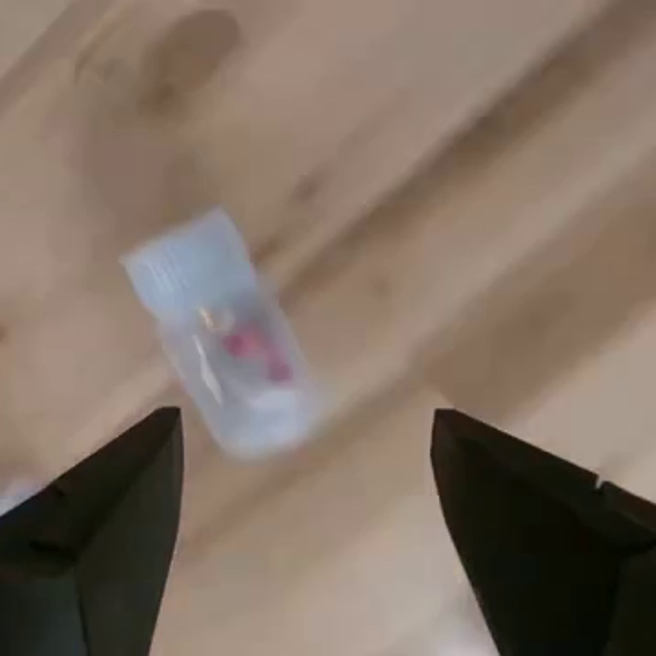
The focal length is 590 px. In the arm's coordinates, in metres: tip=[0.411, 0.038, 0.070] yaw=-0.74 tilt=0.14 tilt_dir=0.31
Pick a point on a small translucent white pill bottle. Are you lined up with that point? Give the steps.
Small translucent white pill bottle: pixel (226, 338)
Spot straight below the gripper: (275, 337)
Error right in the picture ≈ -0.014 m
Error up in the picture ≈ 0.001 m
Picture right, in the arm's axes = (cos(yaw), sin(yaw)) = (cos(-0.74), sin(-0.74)) = (0.738, -0.674)
Picture up, in the arm's axes = (-sin(yaw), cos(yaw)) = (0.674, 0.738)
Move = error right × picture right + error up × picture up = -0.014 × (0.738, -0.674) + 0.001 × (0.674, 0.738) = (-0.010, 0.010) m
New position = tip + move = (0.411, 0.038) + (-0.010, 0.010) = (0.401, 0.048) m
Length of the move = √((-0.010)² + 0.010²) = 0.014 m
Lined up (within 0.02 m)? 0.014 < 0.02, so yes
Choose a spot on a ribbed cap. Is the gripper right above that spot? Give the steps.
Ribbed cap: pixel (190, 266)
Spot straight below the gripper: (275, 337)
Error right in the picture ≈ -0.025 m
Error up in the picture ≈ 0.022 m
Picture right, in the arm's axes = (cos(yaw), sin(yaw)) = (cos(-0.74), sin(-0.74)) = (0.738, -0.674)
Picture up, in the arm's axes = (-sin(yaw), cos(yaw)) = (0.674, 0.738)
Move = error right × picture right + error up × picture up = -0.025 × (0.738, -0.674) + 0.022 × (0.674, 0.738) = (-0.004, 0.033) m
New position = tip + move = (0.411, 0.038) + (-0.004, 0.033) = (0.407, 0.071) m
Length of the move = √((-0.004)² + 0.033²) = 0.033 m
Lined up (within 0.02 m)? 0.033 ≥ 0.02, so no
